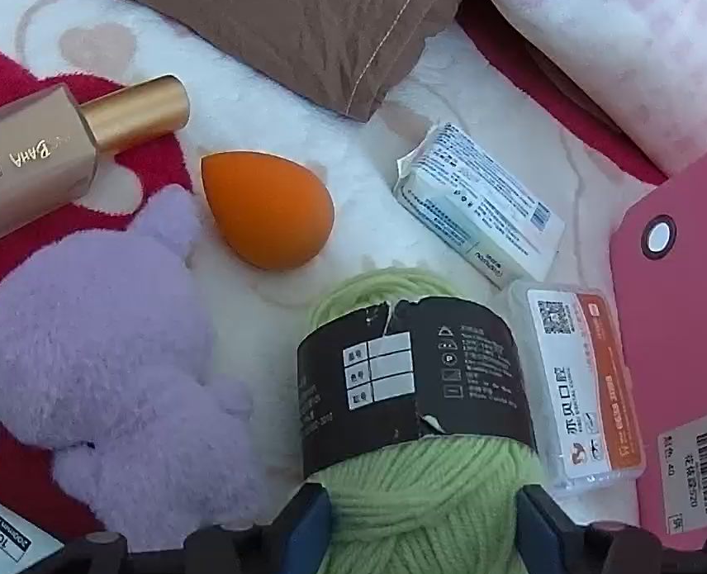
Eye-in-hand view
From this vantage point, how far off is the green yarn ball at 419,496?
14.4 cm
